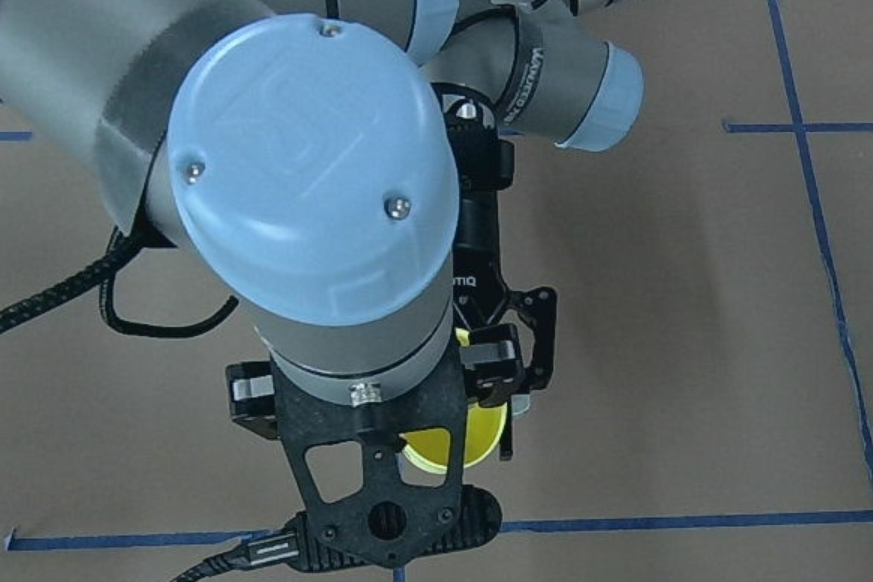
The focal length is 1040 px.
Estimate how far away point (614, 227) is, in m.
0.965
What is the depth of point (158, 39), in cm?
29.6
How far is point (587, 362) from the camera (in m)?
0.909
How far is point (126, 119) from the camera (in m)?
0.296
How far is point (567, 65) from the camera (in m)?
0.696
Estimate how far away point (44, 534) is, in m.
0.818
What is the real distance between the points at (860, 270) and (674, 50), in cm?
29.9
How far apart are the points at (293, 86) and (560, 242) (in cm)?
70.7
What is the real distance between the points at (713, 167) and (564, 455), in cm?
34.1
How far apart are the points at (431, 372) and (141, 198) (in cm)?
14.1
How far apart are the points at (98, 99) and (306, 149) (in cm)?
7.7
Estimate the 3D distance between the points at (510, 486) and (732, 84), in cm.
48.8
